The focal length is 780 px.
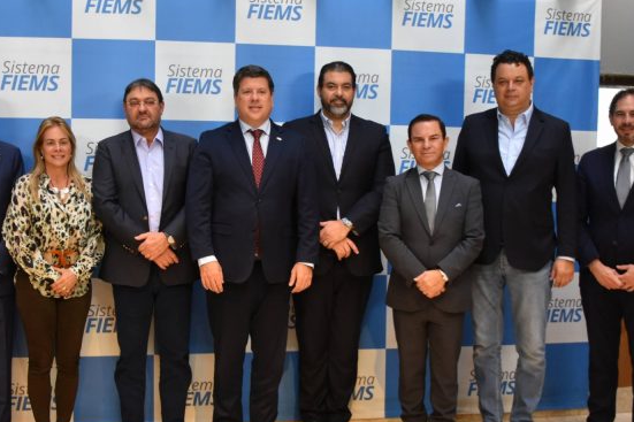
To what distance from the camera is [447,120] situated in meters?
4.42

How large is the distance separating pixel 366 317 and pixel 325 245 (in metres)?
0.75

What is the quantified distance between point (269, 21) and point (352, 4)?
0.47m

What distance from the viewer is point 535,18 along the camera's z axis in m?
4.54

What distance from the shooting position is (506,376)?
4526 millimetres

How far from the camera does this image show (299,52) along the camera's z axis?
13.9ft

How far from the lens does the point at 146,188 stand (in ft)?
12.1

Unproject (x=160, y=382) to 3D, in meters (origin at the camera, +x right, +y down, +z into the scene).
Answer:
(-0.77, 0.85, 3.79)

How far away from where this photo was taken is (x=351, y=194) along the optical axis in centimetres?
386

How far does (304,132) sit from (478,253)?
1026 mm

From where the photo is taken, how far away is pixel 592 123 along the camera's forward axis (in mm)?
4621

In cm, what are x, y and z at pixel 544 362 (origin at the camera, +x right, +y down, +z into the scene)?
(115, 77, 395)

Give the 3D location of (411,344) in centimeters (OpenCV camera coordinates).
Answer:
(45, 65, 377)

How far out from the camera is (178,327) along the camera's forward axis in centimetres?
374

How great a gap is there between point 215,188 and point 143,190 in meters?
0.35

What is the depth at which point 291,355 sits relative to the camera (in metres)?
4.24

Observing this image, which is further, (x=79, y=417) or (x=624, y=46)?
(x=624, y=46)

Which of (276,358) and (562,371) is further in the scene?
(562,371)

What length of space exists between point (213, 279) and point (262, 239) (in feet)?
0.97

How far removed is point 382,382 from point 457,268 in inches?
40.8

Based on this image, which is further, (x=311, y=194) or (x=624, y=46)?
(x=624, y=46)
